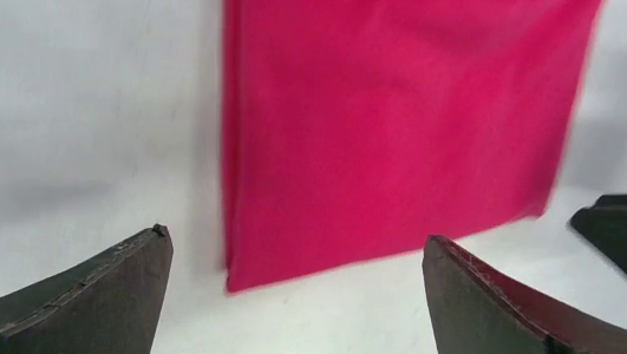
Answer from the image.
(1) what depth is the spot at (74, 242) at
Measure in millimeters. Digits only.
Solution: 190
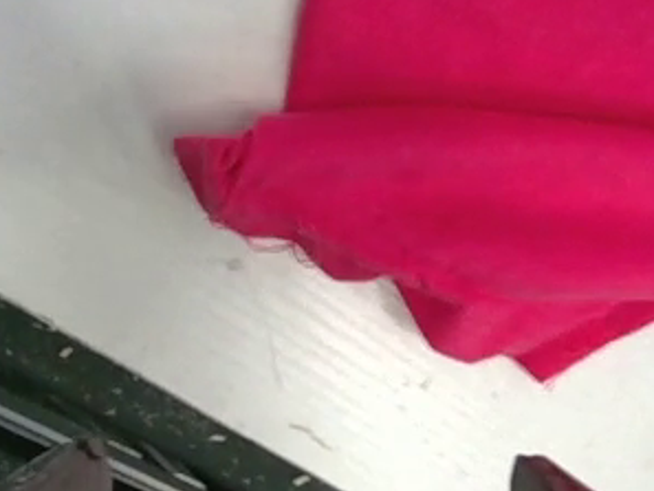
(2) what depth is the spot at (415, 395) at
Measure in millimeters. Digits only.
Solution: 273
